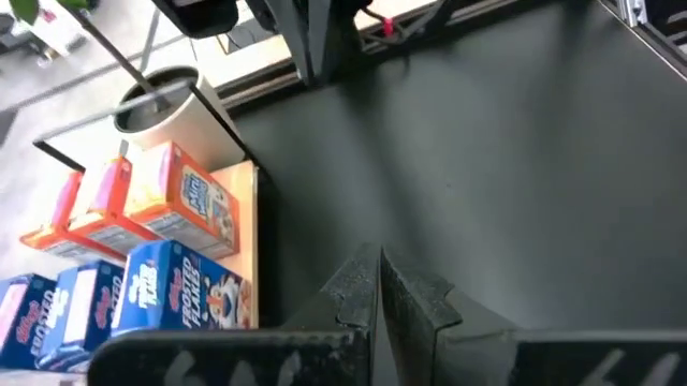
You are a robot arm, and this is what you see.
A string stretched from the spot at pixel 19,160 to the spot at pixel 158,306 would measure 310.3 cm.
A string stretched from the spot at pixel 13,183 to the spot at pixel 317,188 would measure 284.3 cm.
A string stretched from the spot at pixel 461,144 to the spot at pixel 81,272 would measure 40.3 cm.
From the lens, the spot at pixel 317,188 is about 45.9 cm away.
